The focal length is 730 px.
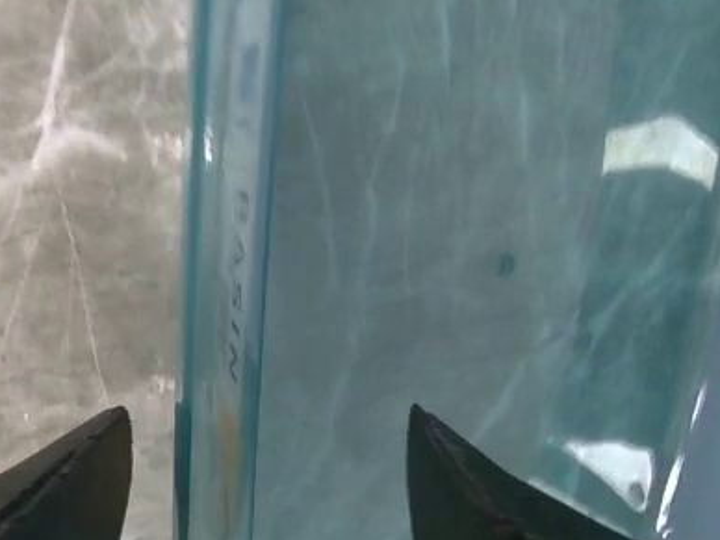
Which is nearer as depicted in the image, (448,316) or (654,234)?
(448,316)

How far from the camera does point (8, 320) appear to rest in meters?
0.183

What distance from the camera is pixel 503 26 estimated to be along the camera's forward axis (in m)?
0.235

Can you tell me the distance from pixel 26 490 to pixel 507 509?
2.52 inches

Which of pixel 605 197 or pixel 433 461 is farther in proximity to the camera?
pixel 605 197

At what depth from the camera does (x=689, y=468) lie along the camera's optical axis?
31.6 centimetres

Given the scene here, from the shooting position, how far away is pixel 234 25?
0.647ft

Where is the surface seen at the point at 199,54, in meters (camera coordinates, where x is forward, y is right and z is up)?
(0.195, -0.043, 0.057)

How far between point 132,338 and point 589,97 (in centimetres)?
16.8

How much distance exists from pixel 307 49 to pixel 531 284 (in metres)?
0.111

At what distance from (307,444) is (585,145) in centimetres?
13.7

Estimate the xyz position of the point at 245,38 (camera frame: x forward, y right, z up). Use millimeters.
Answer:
(195, -30, 60)

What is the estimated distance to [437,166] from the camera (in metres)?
0.233

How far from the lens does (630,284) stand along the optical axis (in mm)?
279

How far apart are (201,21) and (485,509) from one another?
151mm

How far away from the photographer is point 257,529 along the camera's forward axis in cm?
22.6

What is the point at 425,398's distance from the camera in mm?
247

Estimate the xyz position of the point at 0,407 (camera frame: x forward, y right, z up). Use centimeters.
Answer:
(18.5, -9.6, -3.7)

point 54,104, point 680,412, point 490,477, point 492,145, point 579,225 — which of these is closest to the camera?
point 490,477

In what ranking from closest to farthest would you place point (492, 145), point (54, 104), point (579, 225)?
point (54, 104), point (492, 145), point (579, 225)

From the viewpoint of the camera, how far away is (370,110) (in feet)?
0.721

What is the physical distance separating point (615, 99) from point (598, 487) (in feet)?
0.483

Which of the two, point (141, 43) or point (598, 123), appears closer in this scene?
point (141, 43)
